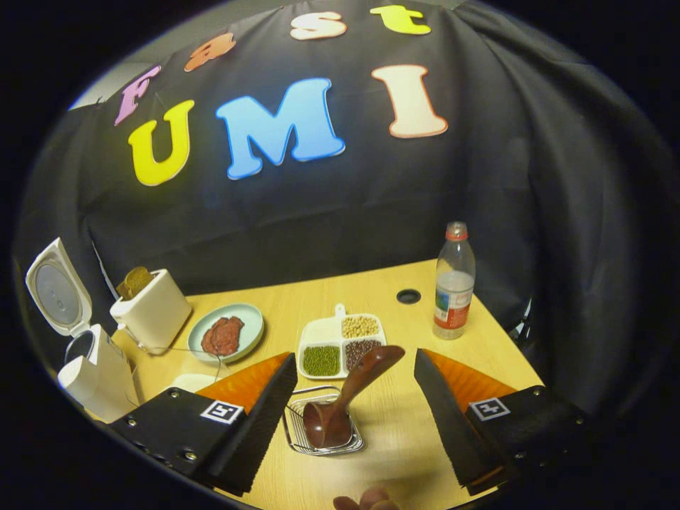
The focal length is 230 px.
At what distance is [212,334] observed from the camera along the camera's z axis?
17.52 inches

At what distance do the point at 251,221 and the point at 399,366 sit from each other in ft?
1.794

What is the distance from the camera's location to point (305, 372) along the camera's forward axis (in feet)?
1.094

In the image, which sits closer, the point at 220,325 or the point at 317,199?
the point at 220,325

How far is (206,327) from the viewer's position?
0.476 meters

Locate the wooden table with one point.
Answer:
[395, 432]

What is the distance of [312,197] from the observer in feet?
1.916

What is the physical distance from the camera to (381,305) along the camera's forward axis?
472mm

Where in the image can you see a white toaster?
[151, 310]

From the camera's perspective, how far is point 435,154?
20.61 inches

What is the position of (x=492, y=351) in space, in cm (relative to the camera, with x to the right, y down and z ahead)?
(25.5, 18.5, 29.1)

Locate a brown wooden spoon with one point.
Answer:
(352, 386)

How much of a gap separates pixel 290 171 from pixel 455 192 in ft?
1.497

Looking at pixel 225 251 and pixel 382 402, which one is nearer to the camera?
pixel 382 402

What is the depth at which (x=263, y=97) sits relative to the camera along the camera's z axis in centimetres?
46.5

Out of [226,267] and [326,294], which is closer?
[326,294]

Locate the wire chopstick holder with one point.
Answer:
(295, 432)

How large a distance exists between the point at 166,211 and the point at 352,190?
23.63 inches

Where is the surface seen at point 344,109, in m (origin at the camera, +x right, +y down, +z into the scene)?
(0.006, -0.433, 0.485)

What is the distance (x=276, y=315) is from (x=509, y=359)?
0.498 meters

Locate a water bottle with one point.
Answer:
(453, 283)

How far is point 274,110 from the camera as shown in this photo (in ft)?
1.588
